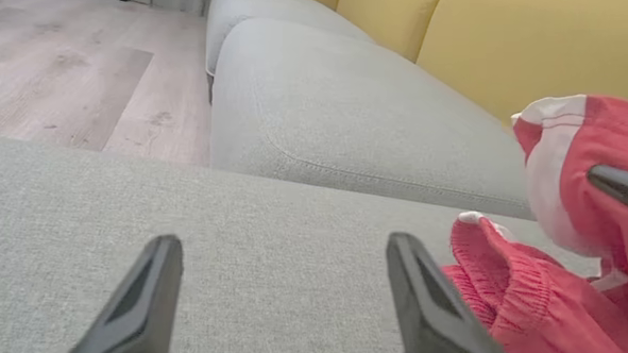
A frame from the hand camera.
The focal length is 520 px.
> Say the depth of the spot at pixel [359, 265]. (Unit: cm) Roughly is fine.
33 cm
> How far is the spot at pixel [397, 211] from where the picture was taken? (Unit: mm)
462 mm
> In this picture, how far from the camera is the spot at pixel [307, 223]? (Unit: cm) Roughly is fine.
37 cm
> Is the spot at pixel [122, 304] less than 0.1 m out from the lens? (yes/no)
Yes
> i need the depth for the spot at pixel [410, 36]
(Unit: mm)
1771 mm
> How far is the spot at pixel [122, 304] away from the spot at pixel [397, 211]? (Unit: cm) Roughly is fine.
39 cm
